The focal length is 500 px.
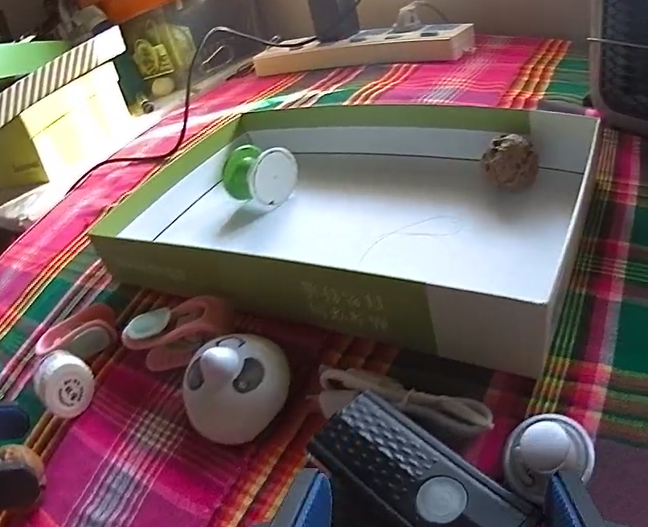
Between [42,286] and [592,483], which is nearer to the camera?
[592,483]

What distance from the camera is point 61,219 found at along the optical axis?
41.9 cm

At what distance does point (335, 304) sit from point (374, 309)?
1.7 cm

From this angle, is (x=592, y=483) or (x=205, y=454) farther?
(x=205, y=454)

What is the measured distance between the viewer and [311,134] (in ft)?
1.08

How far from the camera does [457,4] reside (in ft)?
1.89

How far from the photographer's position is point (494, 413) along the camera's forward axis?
14.8cm

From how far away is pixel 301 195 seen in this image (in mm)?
295

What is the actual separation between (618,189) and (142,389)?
0.26m

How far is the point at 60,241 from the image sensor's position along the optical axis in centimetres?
37.5

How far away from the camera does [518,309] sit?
5.38 inches

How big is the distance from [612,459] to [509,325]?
5.3cm

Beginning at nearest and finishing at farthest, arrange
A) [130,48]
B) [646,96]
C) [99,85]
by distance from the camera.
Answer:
[646,96] → [99,85] → [130,48]

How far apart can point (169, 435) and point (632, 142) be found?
30.2cm

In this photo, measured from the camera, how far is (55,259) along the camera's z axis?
354 millimetres

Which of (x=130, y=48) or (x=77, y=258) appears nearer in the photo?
(x=77, y=258)

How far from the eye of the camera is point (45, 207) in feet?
1.67

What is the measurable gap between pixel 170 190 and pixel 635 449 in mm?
289

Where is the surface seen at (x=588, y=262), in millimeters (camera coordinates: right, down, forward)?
(111, -3, 191)

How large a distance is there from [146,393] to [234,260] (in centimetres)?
7.1

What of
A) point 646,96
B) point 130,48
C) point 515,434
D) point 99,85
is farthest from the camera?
point 130,48

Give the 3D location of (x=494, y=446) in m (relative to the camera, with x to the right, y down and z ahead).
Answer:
(0.052, 0.056, 0.139)

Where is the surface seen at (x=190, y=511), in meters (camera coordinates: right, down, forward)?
(-0.050, 0.081, 0.152)
